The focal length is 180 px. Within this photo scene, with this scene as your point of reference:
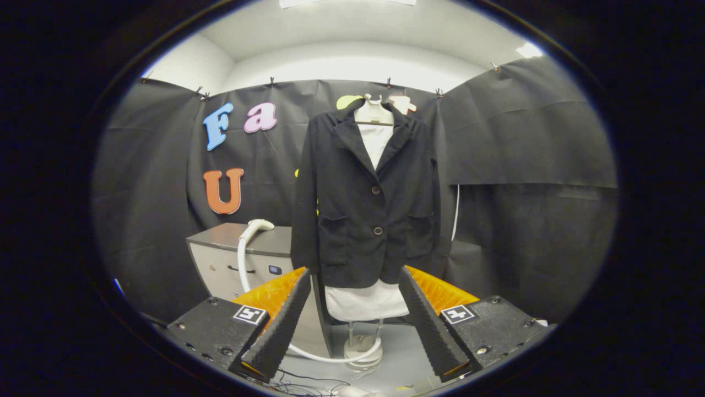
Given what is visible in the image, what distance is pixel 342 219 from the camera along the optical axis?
1.462 feet

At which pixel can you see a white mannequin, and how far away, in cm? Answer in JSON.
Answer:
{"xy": [374, 118], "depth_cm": 49.9}

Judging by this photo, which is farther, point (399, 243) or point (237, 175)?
point (237, 175)

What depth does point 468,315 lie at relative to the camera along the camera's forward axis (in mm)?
61

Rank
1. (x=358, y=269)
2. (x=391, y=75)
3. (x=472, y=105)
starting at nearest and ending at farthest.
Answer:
(x=358, y=269)
(x=472, y=105)
(x=391, y=75)

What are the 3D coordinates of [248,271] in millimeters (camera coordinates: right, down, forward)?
(-337, 233, 451)

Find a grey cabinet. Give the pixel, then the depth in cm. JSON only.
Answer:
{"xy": [231, 259], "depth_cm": 45.0}

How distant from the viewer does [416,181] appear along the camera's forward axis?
48.3 centimetres

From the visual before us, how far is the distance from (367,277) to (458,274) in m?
0.778

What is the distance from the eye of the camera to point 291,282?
0.389 feet

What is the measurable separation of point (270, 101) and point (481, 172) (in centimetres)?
124.5

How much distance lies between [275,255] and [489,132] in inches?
42.75

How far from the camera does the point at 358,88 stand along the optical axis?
87.8cm

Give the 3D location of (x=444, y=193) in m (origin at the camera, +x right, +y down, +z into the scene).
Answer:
(0.537, -0.085, 1.015)

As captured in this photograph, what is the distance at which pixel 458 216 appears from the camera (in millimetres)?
999

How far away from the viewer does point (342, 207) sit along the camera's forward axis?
0.450m

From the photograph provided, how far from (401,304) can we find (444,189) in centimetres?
81.1

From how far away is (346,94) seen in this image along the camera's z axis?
0.865 metres

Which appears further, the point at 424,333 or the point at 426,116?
the point at 426,116
